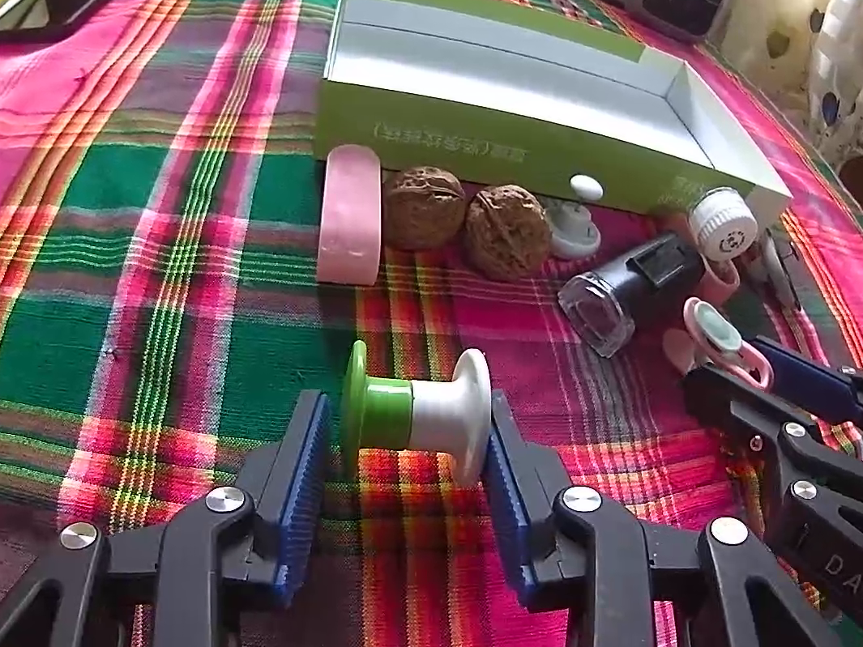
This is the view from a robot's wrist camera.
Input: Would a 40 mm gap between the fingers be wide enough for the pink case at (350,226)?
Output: yep
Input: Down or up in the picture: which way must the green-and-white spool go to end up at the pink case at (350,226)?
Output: up
